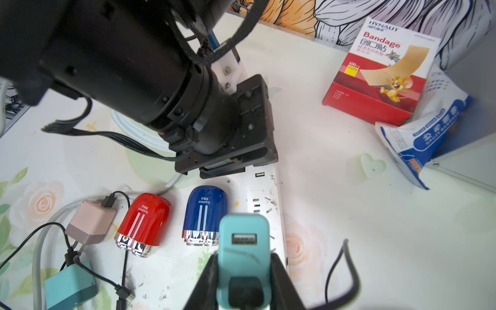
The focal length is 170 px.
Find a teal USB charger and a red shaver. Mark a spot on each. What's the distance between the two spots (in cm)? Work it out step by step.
Teal USB charger: pixel (243, 258), depth ≈ 7.4 cm
Red shaver: pixel (143, 225), depth ≈ 21.7 cm
Difference across the image ≈ 12.9 cm
Depth difference = 21.7 - 7.4 = 14.3 cm
Straight-line distance = √(difference across the image² + depth difference²) = √(12.9² + 14.3²) = 19.3 cm
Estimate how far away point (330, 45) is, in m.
0.327
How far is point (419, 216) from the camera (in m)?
0.220
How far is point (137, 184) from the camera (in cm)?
27.1
